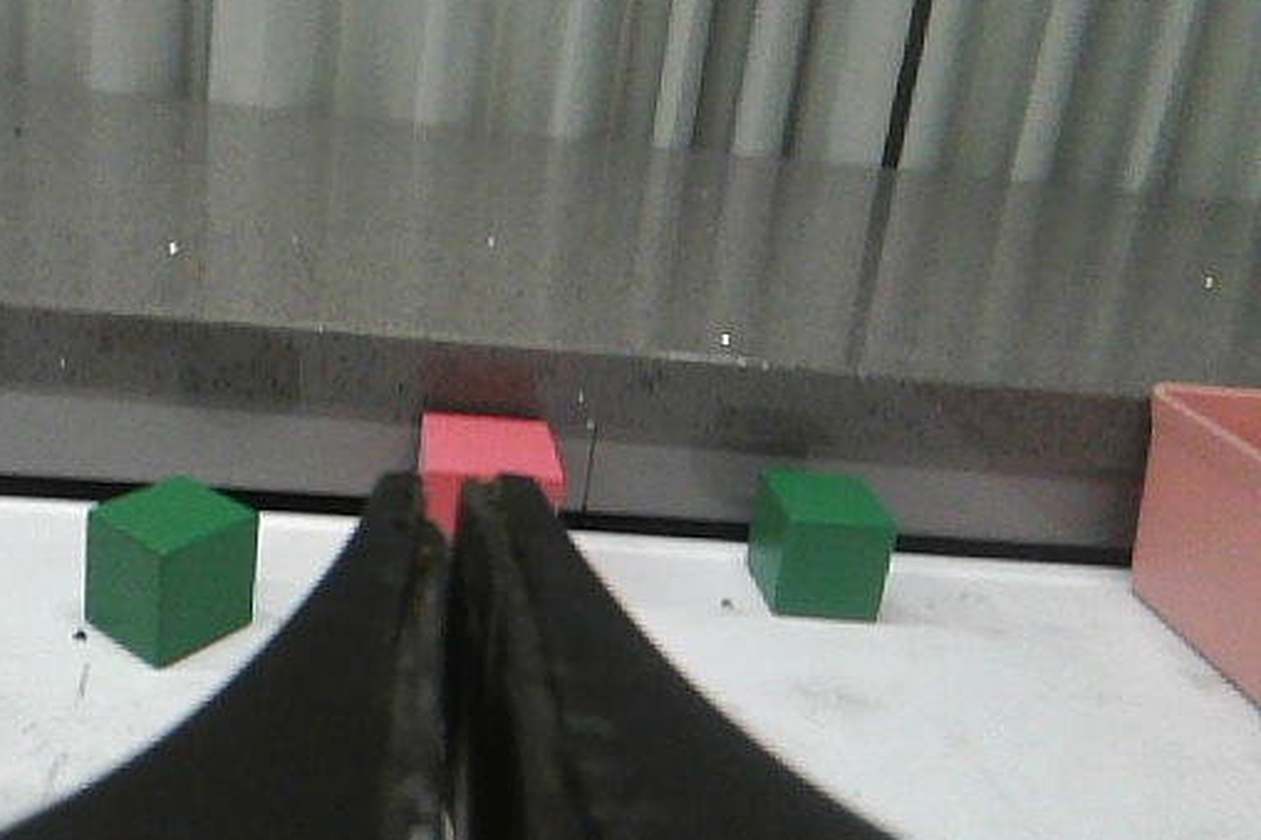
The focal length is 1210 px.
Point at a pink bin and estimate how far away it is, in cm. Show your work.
Pixel: (1197, 548)
Edge pixels: (1196, 387), (1196, 647)
Apparent size = 647 - 387 = 260 px
True size ~ 12.2 cm
Depth = focal length * true size / apparent size = 1210 * 12.2 / 260 = 56.8 cm
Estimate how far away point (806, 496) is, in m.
0.552
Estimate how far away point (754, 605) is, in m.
0.552
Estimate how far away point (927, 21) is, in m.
1.181
